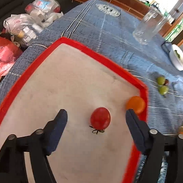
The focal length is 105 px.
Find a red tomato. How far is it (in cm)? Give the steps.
Location: (100, 118)
Endpoints: (89, 119), (110, 121)
Span in pixels = sqrt((110 - 89)^2 + (121 - 119)^2) = 21 px
Real span ≈ 2.9 cm
Depth = focal length * real span / span in pixels = 105 * 2.9 / 21 = 14.5 cm
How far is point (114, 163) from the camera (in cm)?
12.9
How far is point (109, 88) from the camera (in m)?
0.196
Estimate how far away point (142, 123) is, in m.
0.083
